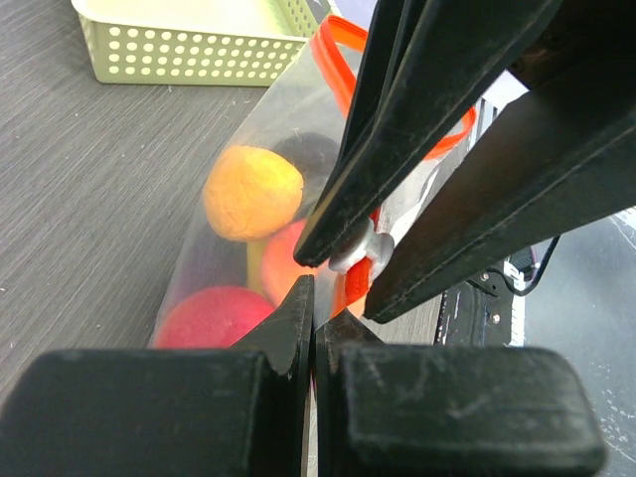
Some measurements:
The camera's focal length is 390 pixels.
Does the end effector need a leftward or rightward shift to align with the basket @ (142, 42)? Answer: From what I can see, left.
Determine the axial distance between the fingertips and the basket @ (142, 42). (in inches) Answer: Close to 11.4 inches.
